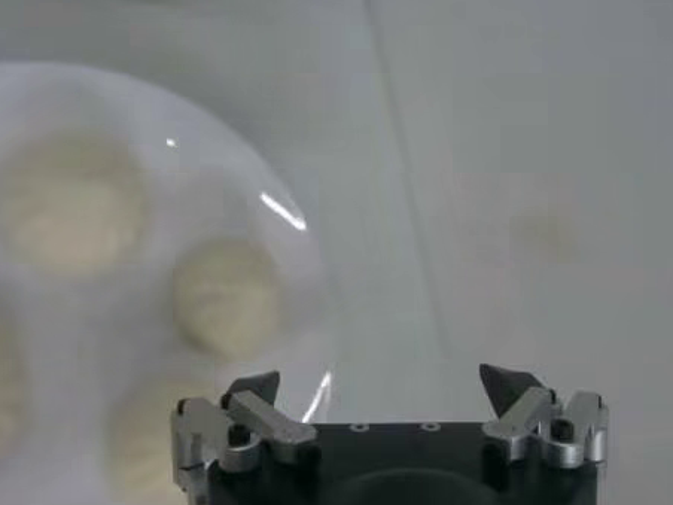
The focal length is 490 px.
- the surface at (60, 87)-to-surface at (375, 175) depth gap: 233 millimetres.
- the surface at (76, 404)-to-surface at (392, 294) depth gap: 220 millimetres.
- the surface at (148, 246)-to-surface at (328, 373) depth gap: 66 millimetres.
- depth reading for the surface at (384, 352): 472 millimetres.
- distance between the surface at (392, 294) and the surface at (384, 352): 61 millimetres.
